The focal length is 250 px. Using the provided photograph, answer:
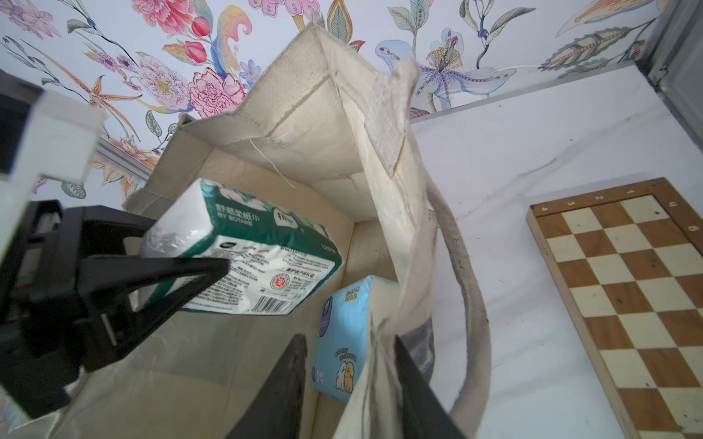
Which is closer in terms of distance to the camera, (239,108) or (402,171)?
(402,171)

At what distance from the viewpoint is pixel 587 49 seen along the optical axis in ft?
1.279

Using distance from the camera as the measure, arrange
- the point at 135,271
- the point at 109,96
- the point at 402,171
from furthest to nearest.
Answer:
the point at 109,96 → the point at 135,271 → the point at 402,171

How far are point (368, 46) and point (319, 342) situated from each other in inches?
17.52

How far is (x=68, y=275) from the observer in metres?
0.118

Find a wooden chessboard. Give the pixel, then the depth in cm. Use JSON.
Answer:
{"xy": [628, 296], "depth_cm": 22.8}

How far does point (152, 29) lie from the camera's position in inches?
17.58

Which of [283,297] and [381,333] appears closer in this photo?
[381,333]

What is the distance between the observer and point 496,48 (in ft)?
1.340

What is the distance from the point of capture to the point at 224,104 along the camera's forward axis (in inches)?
22.09

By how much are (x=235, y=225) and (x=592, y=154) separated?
0.437 metres

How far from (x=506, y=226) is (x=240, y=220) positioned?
32.9 centimetres

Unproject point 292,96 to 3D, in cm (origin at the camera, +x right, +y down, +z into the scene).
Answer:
(-3.4, -6.9, 16.1)

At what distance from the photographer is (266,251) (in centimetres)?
17.7

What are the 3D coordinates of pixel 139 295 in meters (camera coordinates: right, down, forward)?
(-0.127, 0.050, 0.153)

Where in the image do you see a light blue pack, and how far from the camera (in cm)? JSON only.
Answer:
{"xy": [342, 335], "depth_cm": 25.0}

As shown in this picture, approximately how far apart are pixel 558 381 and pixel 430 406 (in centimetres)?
28.6

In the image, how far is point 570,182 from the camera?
0.319 m

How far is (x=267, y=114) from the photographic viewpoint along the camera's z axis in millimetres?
169
